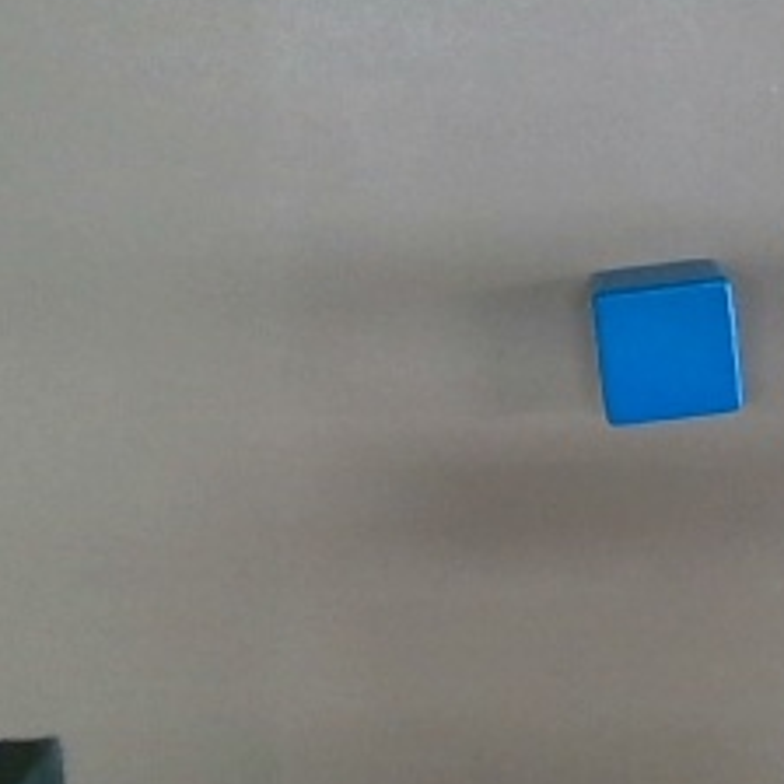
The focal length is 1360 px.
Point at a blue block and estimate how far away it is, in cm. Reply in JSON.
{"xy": [670, 348], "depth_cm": 48.4}
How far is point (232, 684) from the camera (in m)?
0.560
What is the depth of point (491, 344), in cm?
53.5
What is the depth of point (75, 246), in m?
0.529
